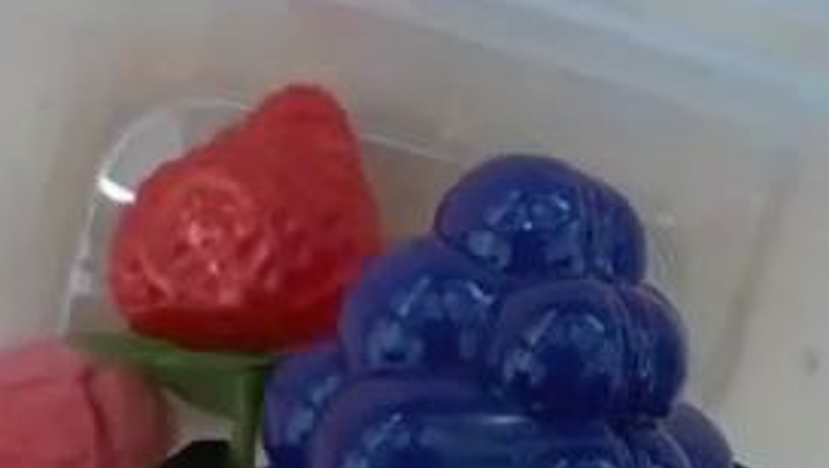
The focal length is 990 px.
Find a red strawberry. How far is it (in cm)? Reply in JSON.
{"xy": [247, 220], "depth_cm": 10.2}
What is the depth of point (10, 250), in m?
0.125
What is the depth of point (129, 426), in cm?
10.7
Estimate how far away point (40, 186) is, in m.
0.123
